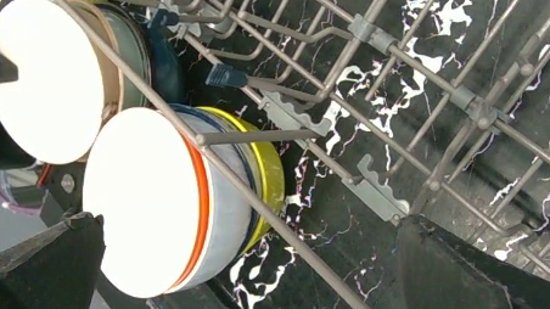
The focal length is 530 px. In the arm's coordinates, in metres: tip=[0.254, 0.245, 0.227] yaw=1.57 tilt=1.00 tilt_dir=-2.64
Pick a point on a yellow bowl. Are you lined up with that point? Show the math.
Yellow bowl: pixel (270, 166)
Where the gripper would land, going straight down: (467, 177)
Gap right in the image: about -0.122 m
Gap up in the image: about 0.005 m
Image right, in the arm's axes = (cos(yaw), sin(yaw)) = (cos(1.57), sin(1.57)) = (0.001, 1.000)
Image up, in the arm's axes = (-sin(yaw), cos(yaw)) = (-1.000, 0.001)
Move = gap right * image right + gap up * image up = -0.122 * (0.001, 1.000) + 0.005 * (-1.000, 0.001) = (-0.005, -0.122) m
Goal = tip + move = (0.254, 0.245) + (-0.005, -0.122) = (0.249, 0.123) m
Distance to move = sqrt((-0.005)^2 + (-0.122)^2) = 0.122 m
Lined up (within 0.02 m)? 0.122 >= 0.02, so no
